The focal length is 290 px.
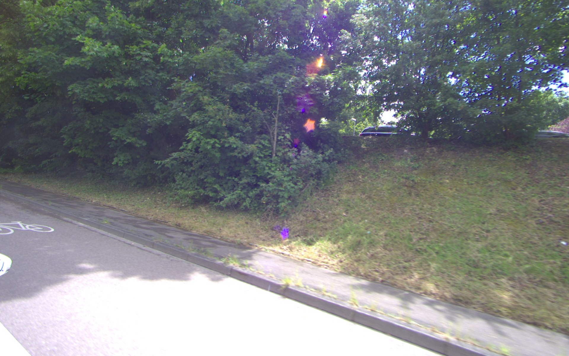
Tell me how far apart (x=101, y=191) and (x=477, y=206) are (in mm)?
13076

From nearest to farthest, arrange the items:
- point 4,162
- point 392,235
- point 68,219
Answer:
point 392,235, point 68,219, point 4,162

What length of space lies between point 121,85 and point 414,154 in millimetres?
10785

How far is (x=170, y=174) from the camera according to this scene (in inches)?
465

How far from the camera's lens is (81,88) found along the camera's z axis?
949 cm

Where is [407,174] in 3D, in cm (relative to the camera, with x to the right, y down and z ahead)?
(388, -36, 934)

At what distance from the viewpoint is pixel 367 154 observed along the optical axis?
447 inches

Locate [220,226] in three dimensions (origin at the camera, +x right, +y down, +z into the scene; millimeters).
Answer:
(-1710, 1010, 7642)

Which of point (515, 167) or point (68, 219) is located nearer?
point (68, 219)

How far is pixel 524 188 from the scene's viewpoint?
7.78 m

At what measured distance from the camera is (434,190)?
26.8 ft

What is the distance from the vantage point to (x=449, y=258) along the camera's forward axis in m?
5.51

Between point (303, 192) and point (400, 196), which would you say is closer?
point (400, 196)

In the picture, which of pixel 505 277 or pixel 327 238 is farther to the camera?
pixel 327 238

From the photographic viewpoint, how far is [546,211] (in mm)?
6746

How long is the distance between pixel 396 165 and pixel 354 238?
181 inches

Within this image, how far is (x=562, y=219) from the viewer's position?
6.31m

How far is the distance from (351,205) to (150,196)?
7296 mm

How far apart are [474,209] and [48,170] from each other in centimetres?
1686

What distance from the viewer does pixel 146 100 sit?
35.1 feet

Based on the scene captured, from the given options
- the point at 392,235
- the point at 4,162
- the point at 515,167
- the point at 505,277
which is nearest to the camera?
the point at 505,277

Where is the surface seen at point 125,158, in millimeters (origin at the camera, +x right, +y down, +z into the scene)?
(-5949, -974, 10831)

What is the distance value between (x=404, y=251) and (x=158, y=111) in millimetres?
9498
